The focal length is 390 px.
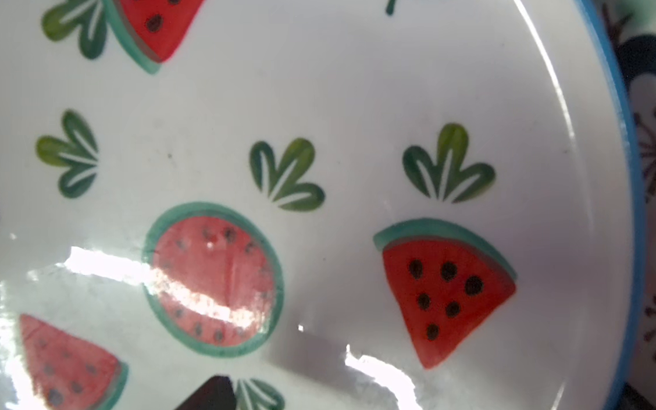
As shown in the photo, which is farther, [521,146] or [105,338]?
[105,338]

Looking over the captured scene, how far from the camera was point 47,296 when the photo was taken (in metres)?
0.14

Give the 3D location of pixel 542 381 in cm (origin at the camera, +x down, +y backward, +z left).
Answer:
(4.0, -8.9, -5.2)

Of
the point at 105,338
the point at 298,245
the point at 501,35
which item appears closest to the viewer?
the point at 501,35

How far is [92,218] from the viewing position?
0.418ft

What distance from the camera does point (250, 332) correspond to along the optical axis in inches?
4.66

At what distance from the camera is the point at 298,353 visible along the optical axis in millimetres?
115

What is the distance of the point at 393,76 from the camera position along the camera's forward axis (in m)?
0.09

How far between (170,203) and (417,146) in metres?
0.07

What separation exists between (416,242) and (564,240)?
3.5 centimetres

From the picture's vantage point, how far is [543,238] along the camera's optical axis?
3.29 inches

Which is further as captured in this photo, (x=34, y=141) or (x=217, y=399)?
(x=34, y=141)

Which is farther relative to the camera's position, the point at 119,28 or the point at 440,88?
the point at 119,28

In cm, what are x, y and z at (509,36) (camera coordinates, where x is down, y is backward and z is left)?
(-3.5, -7.8, -4.0)

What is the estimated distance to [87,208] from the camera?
12.7cm

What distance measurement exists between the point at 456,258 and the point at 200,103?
2.95 inches

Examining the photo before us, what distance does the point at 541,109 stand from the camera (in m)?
0.08

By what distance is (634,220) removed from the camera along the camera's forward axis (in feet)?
0.23

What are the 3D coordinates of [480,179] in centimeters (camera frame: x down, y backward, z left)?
(-0.6, -8.7, -3.6)

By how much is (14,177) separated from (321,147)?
91mm

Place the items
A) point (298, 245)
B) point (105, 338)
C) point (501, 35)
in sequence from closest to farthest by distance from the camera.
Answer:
point (501, 35) → point (298, 245) → point (105, 338)

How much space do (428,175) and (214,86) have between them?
0.06 metres

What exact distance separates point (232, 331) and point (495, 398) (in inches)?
2.87
